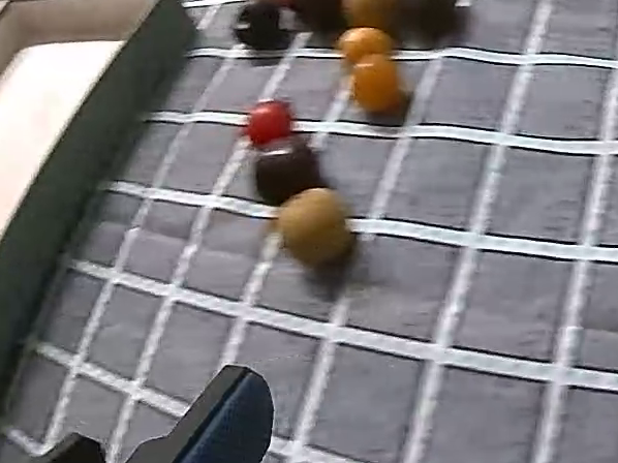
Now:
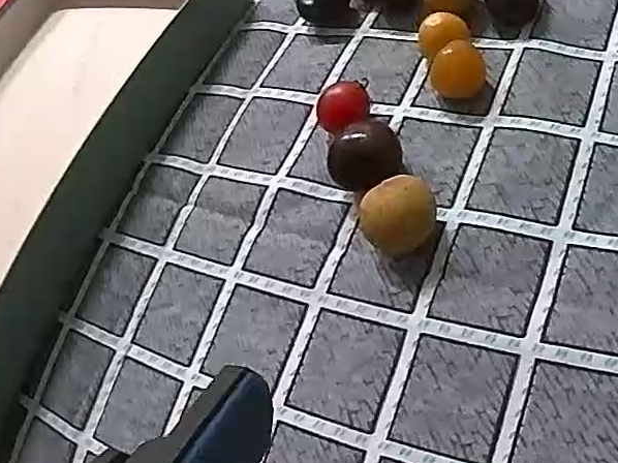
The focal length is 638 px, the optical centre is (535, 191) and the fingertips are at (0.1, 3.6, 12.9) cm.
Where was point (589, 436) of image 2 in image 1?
[497, 441]
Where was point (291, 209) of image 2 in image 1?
[225, 227]
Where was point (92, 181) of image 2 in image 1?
[47, 209]
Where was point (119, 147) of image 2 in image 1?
[71, 175]
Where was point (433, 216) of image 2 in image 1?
[346, 227]
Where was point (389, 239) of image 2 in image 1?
[306, 252]
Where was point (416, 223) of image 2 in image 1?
[329, 236]
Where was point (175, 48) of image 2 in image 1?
[121, 78]
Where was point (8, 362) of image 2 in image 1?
out of view
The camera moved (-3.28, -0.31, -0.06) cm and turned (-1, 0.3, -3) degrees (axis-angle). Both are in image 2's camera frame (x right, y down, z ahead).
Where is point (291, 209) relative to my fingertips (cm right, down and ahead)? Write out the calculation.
Same point in image 1: (225, 227)
Lens distortion: too large to triangulate
Depth by eye ≈ 23.7 cm
Right of the camera ≈ -9.6 cm
Down from the camera ≈ 0.7 cm
Offset = (right, down, depth) - fingertips = (-9.6, 0.7, 23.7) - (0.1, 3.6, 12.9) = (-9.7, -2.9, 10.8) cm
Is that point where the fingertips would close? no
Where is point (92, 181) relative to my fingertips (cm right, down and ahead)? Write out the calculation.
Same point in image 1: (47, 209)
Lens distortion: too large to triangulate
Depth by eye ≈ 23.1 cm
Right of the camera ≈ -19.5 cm
Down from the camera ≈ -0.5 cm
Offset = (right, down, depth) - fingertips = (-19.5, -0.5, 23.1) - (0.1, 3.6, 12.9) = (-19.6, -4.1, 10.2) cm
Is that point where the fingertips would close? no
